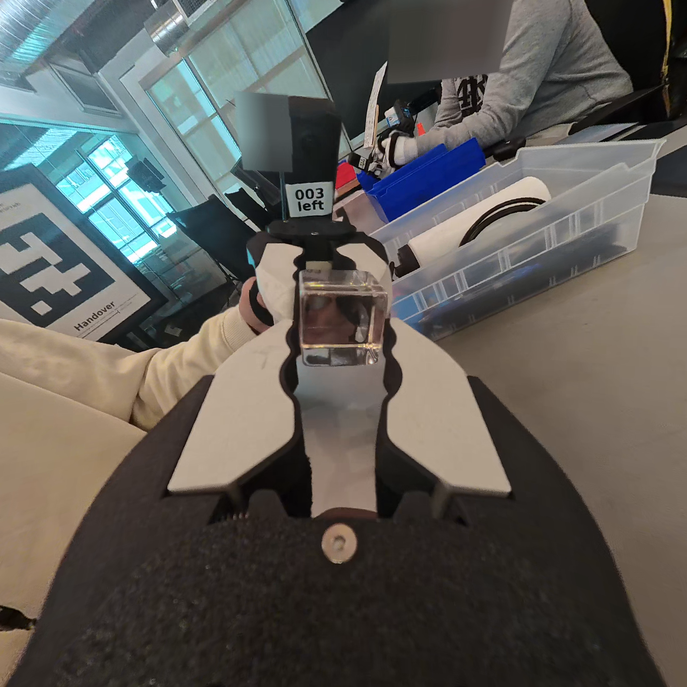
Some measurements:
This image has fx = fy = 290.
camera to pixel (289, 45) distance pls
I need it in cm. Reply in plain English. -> Pixel (289, 45) is at a depth of 391.7cm.
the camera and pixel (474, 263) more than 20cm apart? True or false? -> true
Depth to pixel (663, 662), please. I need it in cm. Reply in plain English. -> In camera coordinates, pixel (663, 662) has a depth of 12.5cm.
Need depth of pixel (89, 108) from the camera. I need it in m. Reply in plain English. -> Pixel (89, 108) appears at a camera distance of 3.304m.
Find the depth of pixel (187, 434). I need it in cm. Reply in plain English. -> Measured from the camera, pixel (187, 434) is 7.2cm away.
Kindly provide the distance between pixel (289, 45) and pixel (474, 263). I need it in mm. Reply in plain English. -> Pixel (289, 45) and pixel (474, 263) are 5441mm apart.
